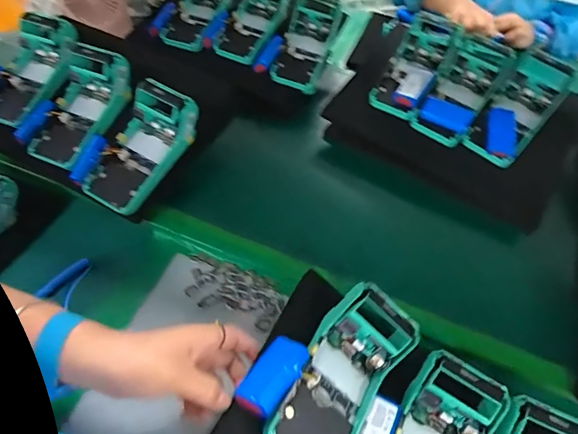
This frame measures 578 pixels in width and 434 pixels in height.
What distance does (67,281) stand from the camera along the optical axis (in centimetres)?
47.3

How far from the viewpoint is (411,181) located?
2.277 feet

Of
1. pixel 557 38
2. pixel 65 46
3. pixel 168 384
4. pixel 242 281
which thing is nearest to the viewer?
pixel 168 384

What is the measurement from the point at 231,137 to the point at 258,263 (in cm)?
25.2

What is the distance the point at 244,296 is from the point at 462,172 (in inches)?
16.06

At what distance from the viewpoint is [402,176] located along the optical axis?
694 millimetres

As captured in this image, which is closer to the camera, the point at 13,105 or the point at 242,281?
the point at 242,281

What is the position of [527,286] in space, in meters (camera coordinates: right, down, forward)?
(0.354, 0.104, 0.602)

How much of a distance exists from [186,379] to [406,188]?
20.10 inches

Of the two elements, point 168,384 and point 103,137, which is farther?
point 103,137

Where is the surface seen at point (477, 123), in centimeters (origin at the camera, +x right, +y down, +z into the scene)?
(27.5, -13.6, 59.2)

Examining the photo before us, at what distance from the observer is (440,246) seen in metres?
0.690

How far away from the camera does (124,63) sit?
0.540m

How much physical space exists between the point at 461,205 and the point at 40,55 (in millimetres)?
679

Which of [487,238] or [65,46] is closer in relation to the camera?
[65,46]

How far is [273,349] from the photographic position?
362 millimetres

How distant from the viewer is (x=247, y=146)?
696mm

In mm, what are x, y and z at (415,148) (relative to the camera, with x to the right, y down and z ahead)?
(207, -113, 664)

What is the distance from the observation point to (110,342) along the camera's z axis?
1.020ft

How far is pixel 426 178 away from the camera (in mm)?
683

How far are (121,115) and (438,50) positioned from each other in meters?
0.488

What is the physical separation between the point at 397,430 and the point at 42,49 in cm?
65.5

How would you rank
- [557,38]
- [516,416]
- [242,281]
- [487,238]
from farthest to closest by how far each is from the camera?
[557,38], [487,238], [242,281], [516,416]
